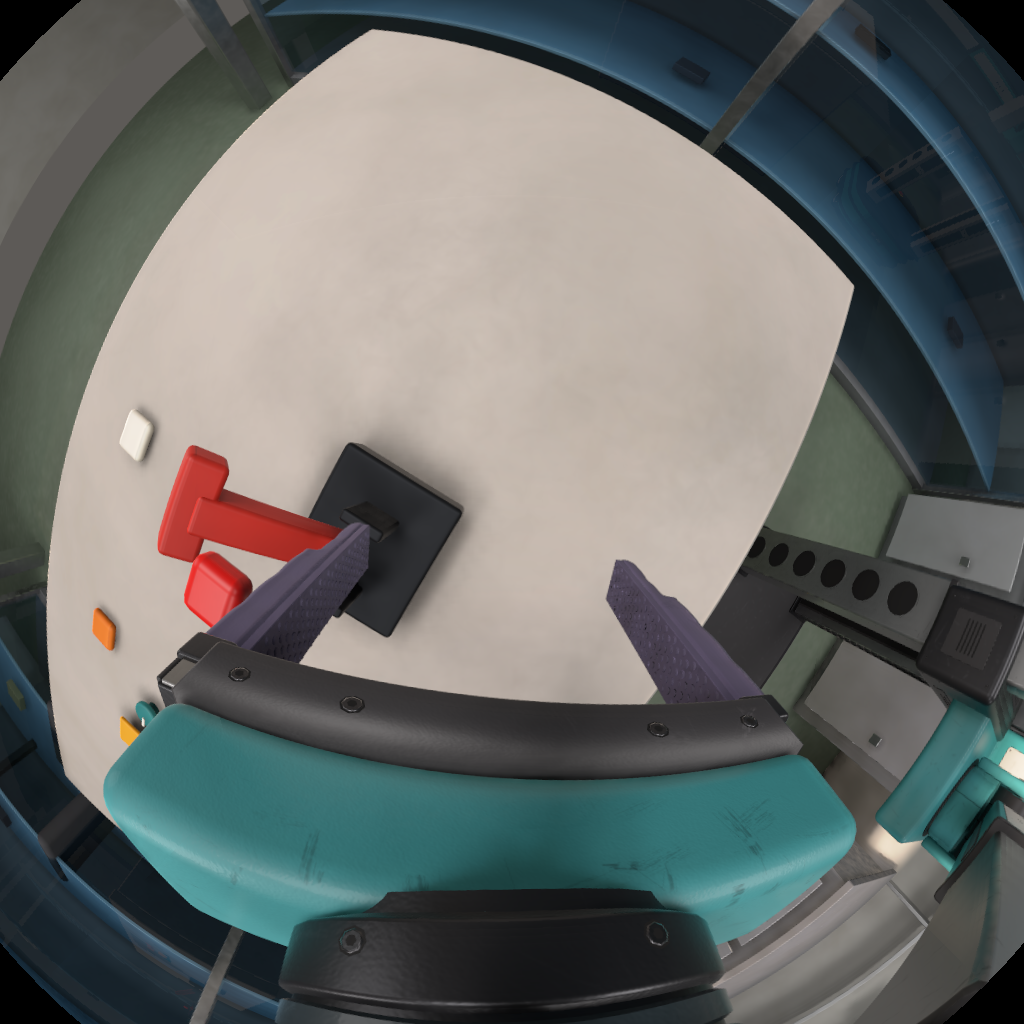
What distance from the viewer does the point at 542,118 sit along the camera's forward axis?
12.81 inches

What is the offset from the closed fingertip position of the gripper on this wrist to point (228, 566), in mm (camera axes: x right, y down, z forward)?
(-101, -6, -76)

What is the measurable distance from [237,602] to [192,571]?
24 millimetres

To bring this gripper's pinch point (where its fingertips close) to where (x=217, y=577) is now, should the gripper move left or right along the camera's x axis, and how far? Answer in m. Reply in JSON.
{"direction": "left", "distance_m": 0.101}

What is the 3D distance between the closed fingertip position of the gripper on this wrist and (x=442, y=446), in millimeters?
192

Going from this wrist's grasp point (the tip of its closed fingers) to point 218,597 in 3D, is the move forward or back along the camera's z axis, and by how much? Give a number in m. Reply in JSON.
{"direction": "back", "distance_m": 0.083}

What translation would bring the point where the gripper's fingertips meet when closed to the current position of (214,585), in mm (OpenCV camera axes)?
(-102, 1, -84)

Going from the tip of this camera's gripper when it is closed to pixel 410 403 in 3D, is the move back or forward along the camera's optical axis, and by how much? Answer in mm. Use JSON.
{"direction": "forward", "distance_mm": 155}

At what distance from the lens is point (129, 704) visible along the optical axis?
0.377m

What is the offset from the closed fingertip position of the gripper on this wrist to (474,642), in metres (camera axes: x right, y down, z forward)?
(-0.027, 0.105, 0.187)

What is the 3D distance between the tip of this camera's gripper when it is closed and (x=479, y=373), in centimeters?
22.2

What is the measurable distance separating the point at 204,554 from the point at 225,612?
0.024m

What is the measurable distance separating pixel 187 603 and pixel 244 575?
3.0cm

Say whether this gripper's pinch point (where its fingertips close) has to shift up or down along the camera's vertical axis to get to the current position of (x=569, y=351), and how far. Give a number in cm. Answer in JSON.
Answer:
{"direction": "up", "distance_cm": 18.2}

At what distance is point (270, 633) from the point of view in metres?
0.095

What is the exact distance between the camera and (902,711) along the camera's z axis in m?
0.855

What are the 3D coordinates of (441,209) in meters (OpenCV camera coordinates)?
(-0.074, -0.319, 0.338)

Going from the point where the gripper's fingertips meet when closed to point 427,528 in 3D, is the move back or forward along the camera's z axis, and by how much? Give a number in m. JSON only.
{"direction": "forward", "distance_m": 0.130}

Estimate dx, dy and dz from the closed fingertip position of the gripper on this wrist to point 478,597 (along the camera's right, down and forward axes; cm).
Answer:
(-2.2, 5.6, 18.1)

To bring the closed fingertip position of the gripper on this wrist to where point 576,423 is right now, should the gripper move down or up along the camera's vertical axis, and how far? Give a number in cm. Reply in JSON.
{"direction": "up", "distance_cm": 11.1}
